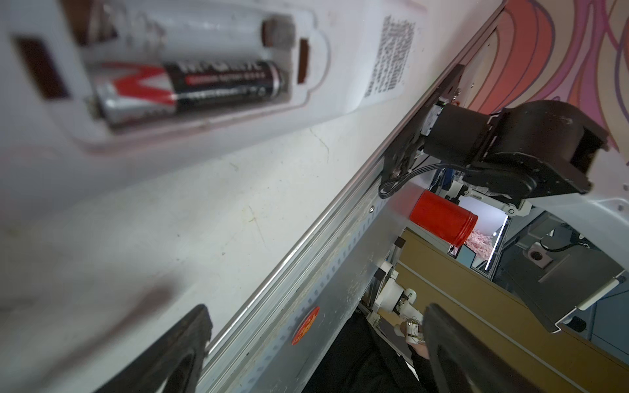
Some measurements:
(1) Checking: how far is the surface at (340, 140) from my camera right now, in cm?
Solution: about 14.5 centimetres
(2) distance from camera to the surface at (481, 82), in cm?
Solution: about 49.1 centimetres
(3) How far do you reckon the surface at (340, 140) is from the surface at (287, 159), in cm?
Solution: about 4.8 centimetres
(4) Camera distance of the surface at (458, 22), in cm?
Solution: about 22.8 centimetres
(5) By what amount is the surface at (400, 137) deeper than the surface at (287, 159), in cm?
Solution: about 12.3 centimetres
(6) Depth of the surface at (381, 215) from the viewer, in cm?
Solution: about 34.2 centimetres
(7) Between the surface at (481, 82) and the surface at (458, 22), what's the distance, in cm?
Solution: about 34.8 centimetres
